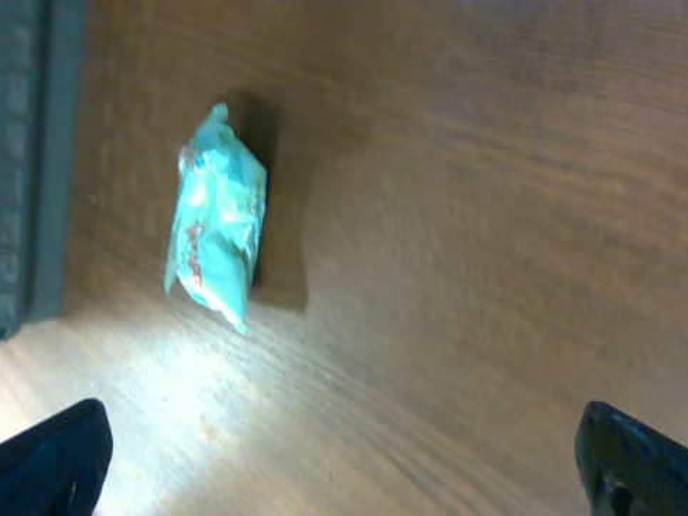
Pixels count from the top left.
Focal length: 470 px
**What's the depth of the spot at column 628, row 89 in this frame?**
18.4 centimetres.

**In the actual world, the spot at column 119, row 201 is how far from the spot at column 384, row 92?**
25.1 centimetres.

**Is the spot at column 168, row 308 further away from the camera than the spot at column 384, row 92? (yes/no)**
Yes.

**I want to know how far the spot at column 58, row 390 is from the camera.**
46.4 centimetres.

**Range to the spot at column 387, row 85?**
24.1 centimetres.

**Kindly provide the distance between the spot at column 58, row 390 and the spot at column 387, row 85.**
44.4 centimetres.

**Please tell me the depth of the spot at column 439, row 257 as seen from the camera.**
23.2 centimetres.

